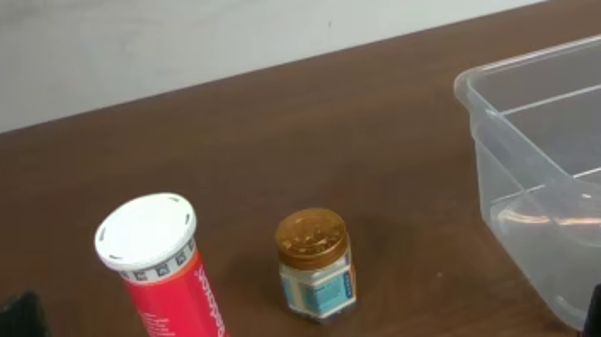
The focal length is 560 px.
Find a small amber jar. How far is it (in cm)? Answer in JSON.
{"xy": [310, 237], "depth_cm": 29.2}
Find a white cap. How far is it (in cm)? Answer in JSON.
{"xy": [147, 228], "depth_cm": 17.8}
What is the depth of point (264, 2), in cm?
59.9
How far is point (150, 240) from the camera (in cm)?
17.4
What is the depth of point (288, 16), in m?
0.612
